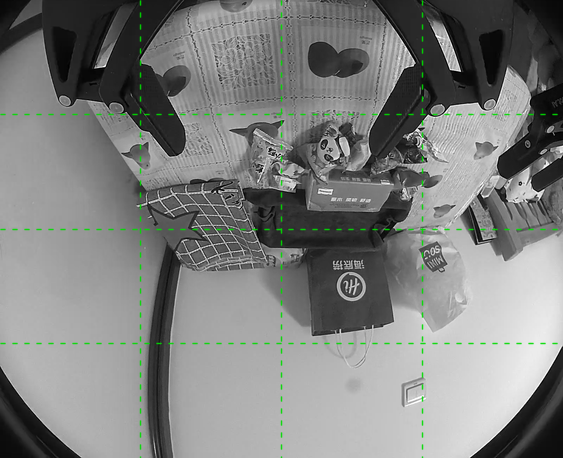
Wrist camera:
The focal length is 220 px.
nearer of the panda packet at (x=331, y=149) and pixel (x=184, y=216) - the panda packet at (x=331, y=149)
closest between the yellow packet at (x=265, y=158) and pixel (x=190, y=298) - the yellow packet at (x=265, y=158)
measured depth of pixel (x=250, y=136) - 0.337 meters
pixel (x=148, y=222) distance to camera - 0.609 meters
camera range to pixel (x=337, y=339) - 0.557 meters
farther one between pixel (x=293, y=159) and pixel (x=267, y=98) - pixel (x=293, y=159)
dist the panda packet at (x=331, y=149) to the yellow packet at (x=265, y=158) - 0.104 meters
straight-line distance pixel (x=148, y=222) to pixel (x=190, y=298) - 0.292 meters
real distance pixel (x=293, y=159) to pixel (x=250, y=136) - 0.086 meters
